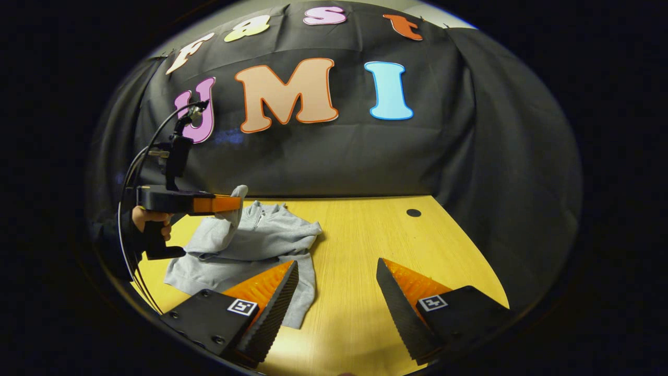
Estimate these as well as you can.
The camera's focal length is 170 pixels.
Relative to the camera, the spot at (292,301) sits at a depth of 0.254 meters.
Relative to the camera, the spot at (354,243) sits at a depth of 0.439 meters.
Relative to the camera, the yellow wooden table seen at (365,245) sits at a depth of 0.426 meters.
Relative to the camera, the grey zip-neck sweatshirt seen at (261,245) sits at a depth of 0.388 meters.
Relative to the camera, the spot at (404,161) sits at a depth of 0.613 meters.
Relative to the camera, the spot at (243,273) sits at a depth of 0.317 meters.
